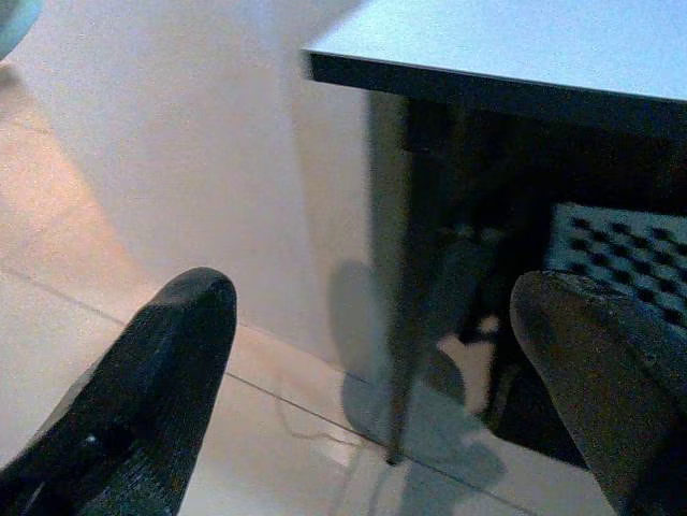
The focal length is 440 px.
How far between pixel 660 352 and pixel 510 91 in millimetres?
159

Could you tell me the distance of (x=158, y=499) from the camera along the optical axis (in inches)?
2.56

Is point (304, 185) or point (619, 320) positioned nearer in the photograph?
point (619, 320)

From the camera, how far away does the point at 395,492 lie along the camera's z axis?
0.724 meters

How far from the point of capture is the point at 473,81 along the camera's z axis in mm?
199

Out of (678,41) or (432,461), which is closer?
(678,41)

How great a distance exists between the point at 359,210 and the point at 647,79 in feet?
1.193

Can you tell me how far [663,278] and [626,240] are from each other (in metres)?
0.080

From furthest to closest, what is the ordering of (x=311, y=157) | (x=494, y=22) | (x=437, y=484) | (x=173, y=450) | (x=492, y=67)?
(x=437, y=484)
(x=311, y=157)
(x=494, y=22)
(x=492, y=67)
(x=173, y=450)

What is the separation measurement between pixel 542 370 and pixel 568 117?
0.141 meters

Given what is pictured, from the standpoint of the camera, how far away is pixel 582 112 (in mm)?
186

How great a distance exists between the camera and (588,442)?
0.079 metres

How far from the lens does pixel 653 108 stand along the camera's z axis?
17.3 centimetres

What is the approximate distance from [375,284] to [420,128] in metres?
0.373

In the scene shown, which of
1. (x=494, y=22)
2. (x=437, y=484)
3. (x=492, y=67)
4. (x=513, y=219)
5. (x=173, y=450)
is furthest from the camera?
(x=513, y=219)

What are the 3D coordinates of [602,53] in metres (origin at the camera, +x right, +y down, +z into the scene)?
(0.125, -0.094, 0.204)

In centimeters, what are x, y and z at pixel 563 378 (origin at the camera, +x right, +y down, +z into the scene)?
(4.4, 2.5, 8.5)

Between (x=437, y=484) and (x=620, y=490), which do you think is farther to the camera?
(x=437, y=484)

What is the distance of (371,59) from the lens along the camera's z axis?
21.7 centimetres

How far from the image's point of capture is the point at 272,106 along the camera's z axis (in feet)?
1.608

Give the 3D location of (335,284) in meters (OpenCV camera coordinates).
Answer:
(-0.008, 0.051, 0.672)

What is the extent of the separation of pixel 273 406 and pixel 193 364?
82.5 centimetres

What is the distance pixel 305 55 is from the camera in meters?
0.234
